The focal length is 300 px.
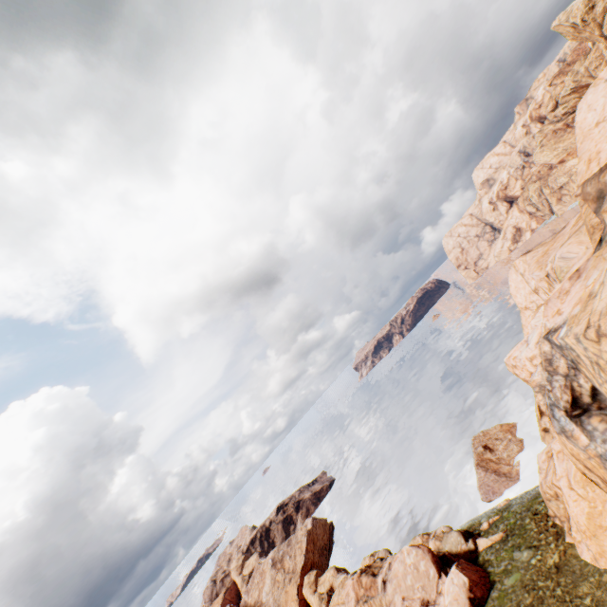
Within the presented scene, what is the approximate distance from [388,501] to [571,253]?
2415 inches

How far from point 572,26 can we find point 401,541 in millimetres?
127252

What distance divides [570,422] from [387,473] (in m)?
72.7

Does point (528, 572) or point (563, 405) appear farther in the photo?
point (528, 572)

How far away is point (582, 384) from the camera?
13.8 meters

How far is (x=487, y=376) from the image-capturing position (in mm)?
70500

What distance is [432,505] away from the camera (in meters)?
52.0

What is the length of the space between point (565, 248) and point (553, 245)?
7.68 m

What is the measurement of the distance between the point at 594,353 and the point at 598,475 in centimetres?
1143

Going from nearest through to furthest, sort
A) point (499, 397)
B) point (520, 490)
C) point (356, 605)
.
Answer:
1. point (356, 605)
2. point (520, 490)
3. point (499, 397)

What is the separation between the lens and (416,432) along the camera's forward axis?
79.7 m

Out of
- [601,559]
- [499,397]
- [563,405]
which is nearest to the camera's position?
[563,405]

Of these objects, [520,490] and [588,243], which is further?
[520,490]

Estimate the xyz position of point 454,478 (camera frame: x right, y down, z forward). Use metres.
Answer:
(26.26, 30.38, 52.69)

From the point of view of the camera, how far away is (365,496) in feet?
252

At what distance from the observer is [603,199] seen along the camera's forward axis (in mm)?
21781

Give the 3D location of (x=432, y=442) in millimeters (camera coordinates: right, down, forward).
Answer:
(29244, 31618, 69062)

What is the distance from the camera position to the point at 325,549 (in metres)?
68.8

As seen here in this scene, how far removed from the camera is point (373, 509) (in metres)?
68.5

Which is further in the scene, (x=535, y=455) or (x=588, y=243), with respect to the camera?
(x=535, y=455)

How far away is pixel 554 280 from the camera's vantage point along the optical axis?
1225 inches

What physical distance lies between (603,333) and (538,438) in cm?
4425

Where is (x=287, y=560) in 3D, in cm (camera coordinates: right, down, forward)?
(-359, 5891, 6969)
